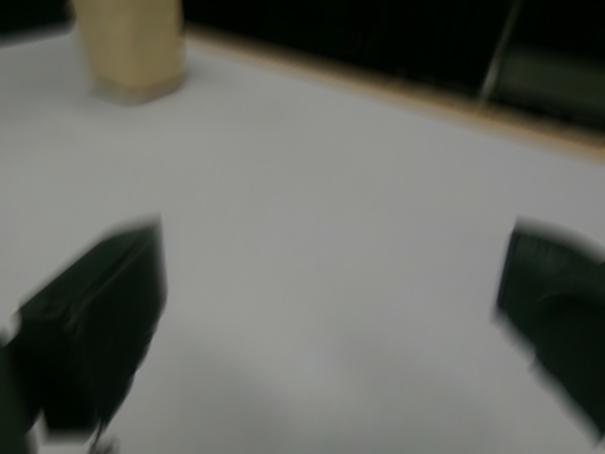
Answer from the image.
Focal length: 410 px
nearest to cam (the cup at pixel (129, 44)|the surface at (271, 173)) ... surface at (271, 173)
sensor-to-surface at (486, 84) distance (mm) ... 1603
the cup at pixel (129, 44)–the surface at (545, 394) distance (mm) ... 410
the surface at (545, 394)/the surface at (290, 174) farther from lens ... surface at (290, 174)
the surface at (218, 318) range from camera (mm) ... 209
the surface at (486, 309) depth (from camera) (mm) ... 225
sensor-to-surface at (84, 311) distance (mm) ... 63
